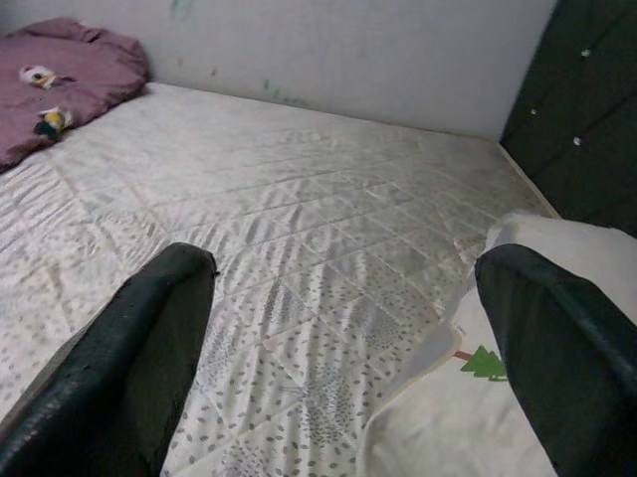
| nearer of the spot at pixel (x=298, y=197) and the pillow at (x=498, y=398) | The pillow at (x=498, y=398) |
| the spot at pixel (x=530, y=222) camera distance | 66.7 cm |
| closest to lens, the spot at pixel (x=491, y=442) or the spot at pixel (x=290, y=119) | The spot at pixel (x=491, y=442) |
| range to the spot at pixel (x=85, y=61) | 120.9 cm |
